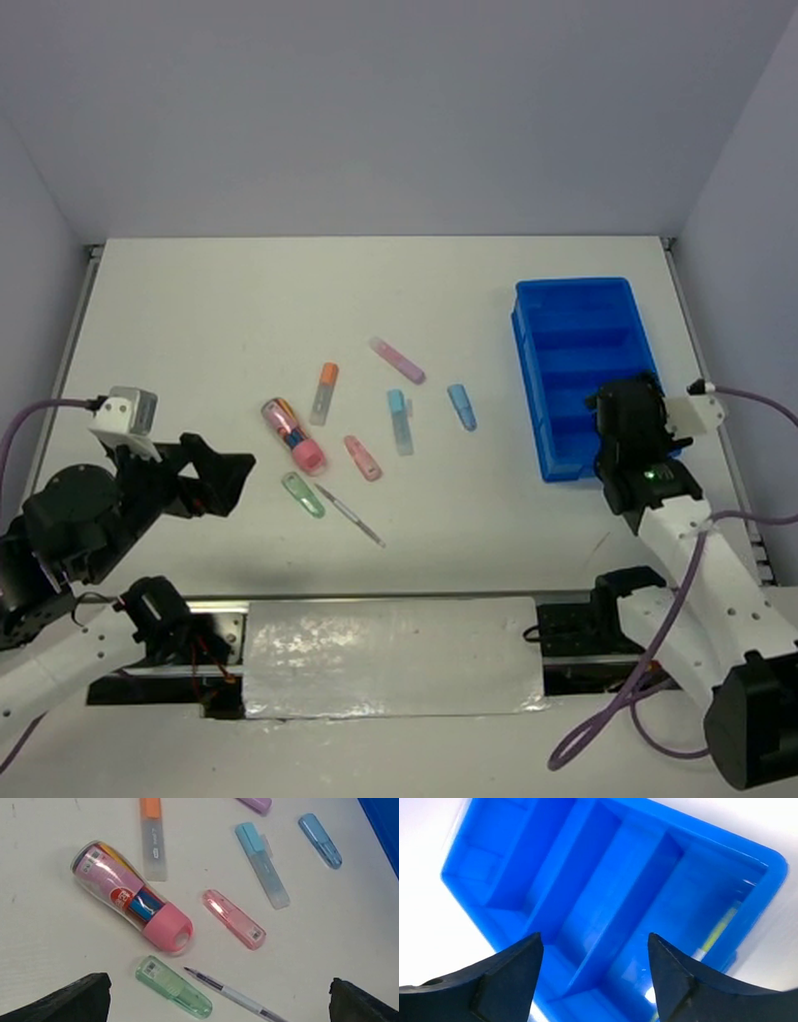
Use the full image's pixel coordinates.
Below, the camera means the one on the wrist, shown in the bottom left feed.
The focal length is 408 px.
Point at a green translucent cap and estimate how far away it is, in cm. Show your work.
Position in the image: (174, 986)
Opposite edges: (139, 963), (210, 1013)
Apparent span = √((210 - 139)² + (1013 - 963)²) = 87 px
Physical span ≈ 8.6 cm
Depth = focal length · physical span / apparent span = 408 · 8.6 / 87 = 40.3 cm
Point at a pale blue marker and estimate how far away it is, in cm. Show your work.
Position in the image: (261, 864)
Opposite edges: (242, 822), (284, 906)
Apparent span = √((284 - 242)² + (906 - 822)²) = 94 px
Physical span ≈ 11.6 cm
Depth = focal length · physical span / apparent span = 408 · 11.6 / 94 = 50.3 cm
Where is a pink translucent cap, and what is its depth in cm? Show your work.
Position in the image: (234, 919)
Opposite edges: (204, 892), (261, 943)
Apparent span = √((261 - 204)² + (943 - 892)²) = 76 px
Physical span ≈ 8.7 cm
Depth = focal length · physical span / apparent span = 408 · 8.7 / 76 = 46.7 cm
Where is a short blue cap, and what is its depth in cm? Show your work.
Position in the image: (318, 840)
Opposite edges: (303, 815), (339, 866)
Apparent span = √((339 - 303)² + (866 - 815)²) = 62 px
Physical span ≈ 8.6 cm
Depth = focal length · physical span / apparent span = 408 · 8.6 / 62 = 56.6 cm
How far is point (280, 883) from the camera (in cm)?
49.5
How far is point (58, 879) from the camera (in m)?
0.41
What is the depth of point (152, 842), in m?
0.45
